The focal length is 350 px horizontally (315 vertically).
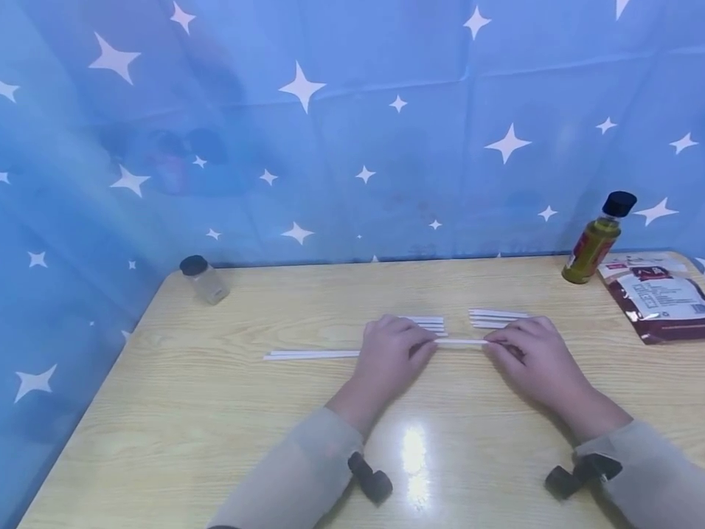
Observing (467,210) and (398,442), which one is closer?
(398,442)

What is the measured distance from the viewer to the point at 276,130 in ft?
1.65

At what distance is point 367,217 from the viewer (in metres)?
0.61

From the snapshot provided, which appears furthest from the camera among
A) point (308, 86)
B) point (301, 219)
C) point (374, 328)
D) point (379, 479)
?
point (301, 219)

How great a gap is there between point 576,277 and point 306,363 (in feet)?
1.57

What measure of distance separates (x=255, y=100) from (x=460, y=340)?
1.585ft

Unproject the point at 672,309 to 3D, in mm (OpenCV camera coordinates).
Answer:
(485, 76, 516)

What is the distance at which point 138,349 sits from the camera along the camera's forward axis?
2.011ft

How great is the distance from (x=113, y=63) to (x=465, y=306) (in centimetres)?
62.4

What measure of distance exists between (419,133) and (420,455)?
47.7cm

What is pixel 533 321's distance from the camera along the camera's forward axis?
1.581 ft

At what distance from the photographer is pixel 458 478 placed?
0.41m

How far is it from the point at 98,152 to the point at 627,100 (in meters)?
0.75

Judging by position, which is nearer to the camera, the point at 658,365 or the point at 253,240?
the point at 658,365

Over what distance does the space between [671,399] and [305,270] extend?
598mm

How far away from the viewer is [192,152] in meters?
0.55

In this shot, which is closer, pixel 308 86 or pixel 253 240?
pixel 308 86

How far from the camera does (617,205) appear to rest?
1.572 feet

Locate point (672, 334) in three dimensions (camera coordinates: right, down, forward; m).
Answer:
(0.469, 0.114, 0.499)

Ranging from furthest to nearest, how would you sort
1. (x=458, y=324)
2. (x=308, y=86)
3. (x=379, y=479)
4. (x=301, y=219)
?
(x=301, y=219) → (x=458, y=324) → (x=308, y=86) → (x=379, y=479)

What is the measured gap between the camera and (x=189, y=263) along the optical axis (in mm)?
612

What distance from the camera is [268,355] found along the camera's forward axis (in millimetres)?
569

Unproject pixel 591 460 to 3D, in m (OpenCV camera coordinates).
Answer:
(0.257, 0.234, 0.369)
